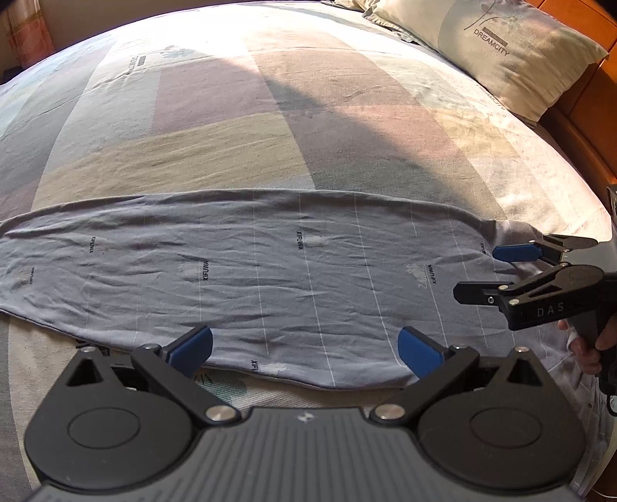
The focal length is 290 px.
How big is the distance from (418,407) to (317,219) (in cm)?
21.4

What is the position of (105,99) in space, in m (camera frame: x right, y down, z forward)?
(-0.339, -0.270, 0.340)

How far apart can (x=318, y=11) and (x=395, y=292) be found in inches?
42.32

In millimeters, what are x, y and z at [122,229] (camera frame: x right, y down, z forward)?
(-175, -29, 233)

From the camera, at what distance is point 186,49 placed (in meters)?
0.454

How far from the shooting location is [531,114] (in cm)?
47.2

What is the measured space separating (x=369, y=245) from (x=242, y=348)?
0.139 m

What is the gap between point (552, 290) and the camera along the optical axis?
0.446 feet

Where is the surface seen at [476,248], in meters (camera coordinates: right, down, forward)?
(0.180, -0.012, 0.266)

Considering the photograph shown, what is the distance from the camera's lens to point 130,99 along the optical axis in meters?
0.341

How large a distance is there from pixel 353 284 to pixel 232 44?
1.870 ft

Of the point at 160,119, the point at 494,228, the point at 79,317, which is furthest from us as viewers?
the point at 160,119

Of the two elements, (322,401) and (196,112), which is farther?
(196,112)

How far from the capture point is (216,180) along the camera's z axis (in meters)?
0.272

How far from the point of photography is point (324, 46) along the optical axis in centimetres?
50.2

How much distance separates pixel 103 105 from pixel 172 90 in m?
0.126

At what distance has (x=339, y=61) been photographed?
0.452 metres

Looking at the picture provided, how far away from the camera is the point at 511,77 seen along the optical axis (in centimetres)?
44.1

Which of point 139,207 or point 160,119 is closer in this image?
point 139,207

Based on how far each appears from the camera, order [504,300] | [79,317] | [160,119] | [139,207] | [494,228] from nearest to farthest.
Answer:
[504,300], [79,317], [139,207], [494,228], [160,119]

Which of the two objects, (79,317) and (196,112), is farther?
(196,112)

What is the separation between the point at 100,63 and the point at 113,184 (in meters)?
0.512

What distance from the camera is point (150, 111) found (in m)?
0.323
